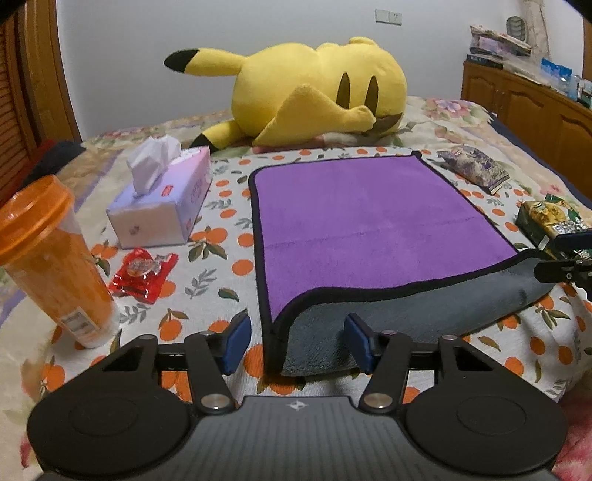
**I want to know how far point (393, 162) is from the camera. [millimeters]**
416 mm

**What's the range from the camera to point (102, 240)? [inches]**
11.3 in

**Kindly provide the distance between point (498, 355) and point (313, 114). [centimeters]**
44.0 cm

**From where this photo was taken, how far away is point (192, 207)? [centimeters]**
30.0 cm

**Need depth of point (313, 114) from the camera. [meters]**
0.433 m

